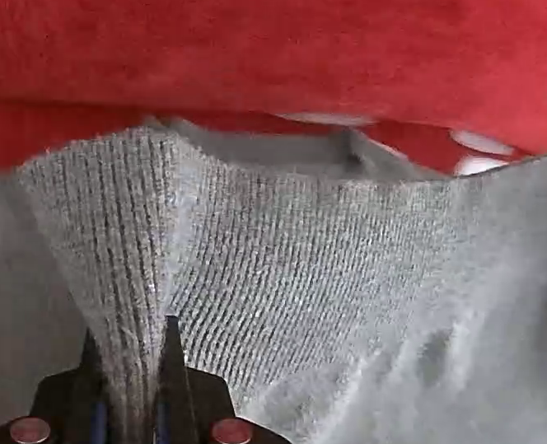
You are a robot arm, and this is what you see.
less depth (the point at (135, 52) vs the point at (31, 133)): The point at (135, 52).
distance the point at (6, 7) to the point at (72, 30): 30 millimetres.
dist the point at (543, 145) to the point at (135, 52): 406 millimetres.
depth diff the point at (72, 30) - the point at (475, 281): -45 millimetres.
